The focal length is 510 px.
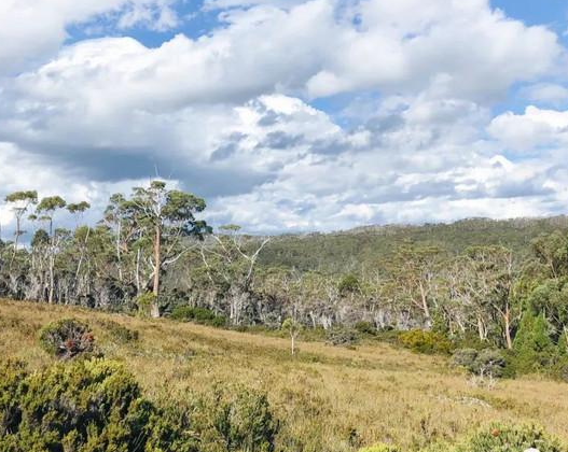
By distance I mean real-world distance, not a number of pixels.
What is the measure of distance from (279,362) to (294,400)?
10.6 m

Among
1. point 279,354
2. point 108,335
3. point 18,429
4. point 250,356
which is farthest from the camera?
point 279,354

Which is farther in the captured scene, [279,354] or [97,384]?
[279,354]

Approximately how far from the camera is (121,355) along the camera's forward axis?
41.6ft

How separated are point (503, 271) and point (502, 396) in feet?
108

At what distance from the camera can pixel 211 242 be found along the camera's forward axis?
55.1m

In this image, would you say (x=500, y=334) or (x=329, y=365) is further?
(x=500, y=334)

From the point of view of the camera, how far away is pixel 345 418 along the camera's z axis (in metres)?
8.79

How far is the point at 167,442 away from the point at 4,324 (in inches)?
496

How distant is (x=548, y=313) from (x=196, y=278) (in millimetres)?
45977

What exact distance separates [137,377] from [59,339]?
3.71 meters

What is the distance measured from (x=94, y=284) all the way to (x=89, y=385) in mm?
78714

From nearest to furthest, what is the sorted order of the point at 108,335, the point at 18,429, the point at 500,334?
the point at 18,429 → the point at 108,335 → the point at 500,334

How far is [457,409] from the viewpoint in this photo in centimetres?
1128

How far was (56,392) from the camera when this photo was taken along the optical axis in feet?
14.7

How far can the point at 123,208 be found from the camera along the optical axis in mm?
47433

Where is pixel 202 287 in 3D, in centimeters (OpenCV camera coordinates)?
(-1164, 883, 7274)

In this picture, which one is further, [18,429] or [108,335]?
[108,335]

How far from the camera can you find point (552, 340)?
38.4 meters

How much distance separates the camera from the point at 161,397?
680 centimetres

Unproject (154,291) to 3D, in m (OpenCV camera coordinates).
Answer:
(-9.43, 4.76, 37.43)

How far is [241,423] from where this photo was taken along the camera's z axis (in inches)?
236

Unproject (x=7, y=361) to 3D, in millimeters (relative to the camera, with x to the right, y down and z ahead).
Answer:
(-2782, 1360, 5210)
